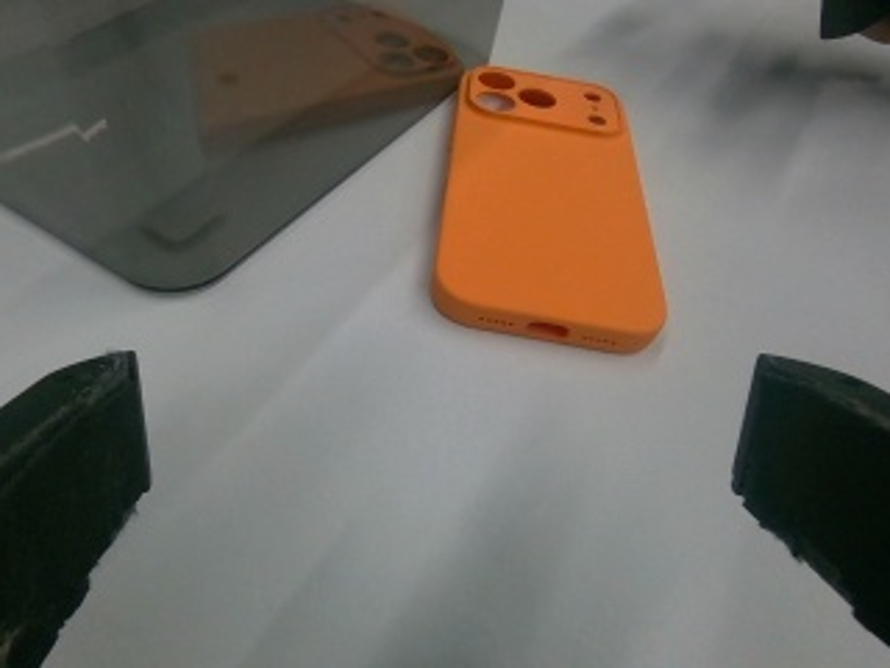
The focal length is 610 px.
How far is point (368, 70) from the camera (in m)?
0.211
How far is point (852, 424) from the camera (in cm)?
6.8
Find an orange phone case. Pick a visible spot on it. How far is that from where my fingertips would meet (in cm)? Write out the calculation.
Where the fingertips would meet: at (438, 374), depth ≈ 11.4 cm
Orange phone case: at (549, 274), depth ≈ 19.6 cm
Forward = object depth − fingertip depth = 19.6 − 11.4 = 8.2 cm
Right of the fingertips ≈ 4.3 cm
Down from the fingertips ≈ -2.7 cm
Total distance = √(forward² + right² + down²) = √(8.2² + 4.3² + (-2.7)²) = 9.6 cm
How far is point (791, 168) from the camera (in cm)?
27.4
